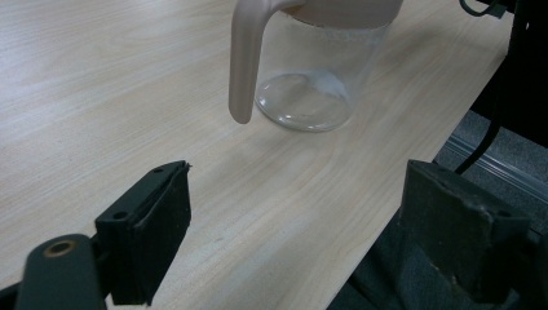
Straight-line distance, the jug at <317, 91> to the beige handle at <247, 61>? In inches, please. Round it.
2 inches

So which is further, pixel <63, 72> or the jug at <317, 91>?
(A) pixel <63, 72>
(B) the jug at <317, 91>
A

Could you estimate how far the beige handle at <247, 61> is from the camera?
(A) 5 inches
(B) 9 inches
(C) 14 inches
A

